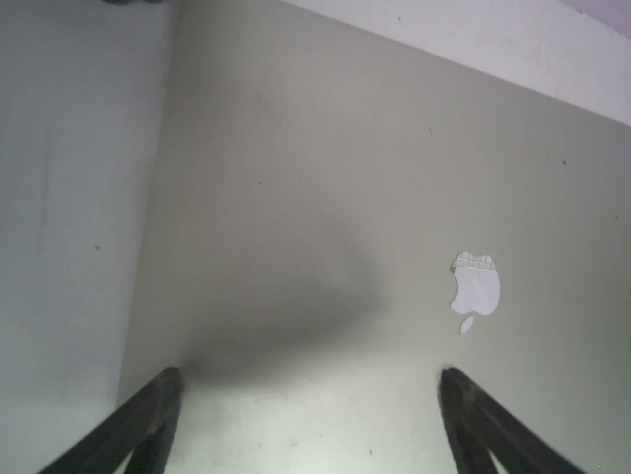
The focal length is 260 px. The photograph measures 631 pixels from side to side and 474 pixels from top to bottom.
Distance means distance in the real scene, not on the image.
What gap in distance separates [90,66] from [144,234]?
0.070 m

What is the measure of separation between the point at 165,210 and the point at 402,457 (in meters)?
0.144

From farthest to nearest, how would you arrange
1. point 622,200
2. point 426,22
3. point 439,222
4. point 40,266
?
1. point 622,200
2. point 426,22
3. point 439,222
4. point 40,266

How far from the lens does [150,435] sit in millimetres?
76

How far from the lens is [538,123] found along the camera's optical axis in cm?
17.4

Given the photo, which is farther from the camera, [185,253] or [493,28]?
[493,28]

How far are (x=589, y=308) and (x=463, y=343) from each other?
9.5cm

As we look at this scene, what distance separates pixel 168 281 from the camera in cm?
10.3

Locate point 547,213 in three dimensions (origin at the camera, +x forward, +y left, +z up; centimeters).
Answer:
(15.6, -13.7, 1.3)

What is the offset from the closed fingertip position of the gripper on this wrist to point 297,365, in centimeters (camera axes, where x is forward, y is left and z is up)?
(1.7, 0.8, -0.2)

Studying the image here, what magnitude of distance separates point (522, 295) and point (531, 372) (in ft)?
0.127

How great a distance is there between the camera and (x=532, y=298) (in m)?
0.148

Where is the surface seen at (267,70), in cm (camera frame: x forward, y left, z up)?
(11.8, 2.2, 7.0)

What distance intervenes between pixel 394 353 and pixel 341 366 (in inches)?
1.04

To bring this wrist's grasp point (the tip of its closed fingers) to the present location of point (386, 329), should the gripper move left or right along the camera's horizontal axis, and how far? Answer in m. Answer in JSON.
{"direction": "right", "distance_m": 0.033}

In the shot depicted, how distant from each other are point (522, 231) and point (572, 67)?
0.456ft

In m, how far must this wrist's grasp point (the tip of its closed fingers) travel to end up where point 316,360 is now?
0.019

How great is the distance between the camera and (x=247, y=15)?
0.394 feet

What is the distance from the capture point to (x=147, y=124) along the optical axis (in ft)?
0.371

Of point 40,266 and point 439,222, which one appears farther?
point 439,222

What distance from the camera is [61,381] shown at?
98mm

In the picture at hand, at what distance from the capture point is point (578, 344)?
6.12 inches

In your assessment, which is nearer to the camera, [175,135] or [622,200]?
[175,135]

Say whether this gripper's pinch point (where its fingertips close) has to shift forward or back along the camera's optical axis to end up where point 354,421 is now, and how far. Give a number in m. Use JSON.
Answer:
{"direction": "forward", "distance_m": 0.021}

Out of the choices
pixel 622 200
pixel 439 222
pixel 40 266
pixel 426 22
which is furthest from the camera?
pixel 622 200

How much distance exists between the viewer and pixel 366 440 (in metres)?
0.118

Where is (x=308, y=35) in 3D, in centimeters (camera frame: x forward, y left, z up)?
(12.7, 0.4, 9.1)
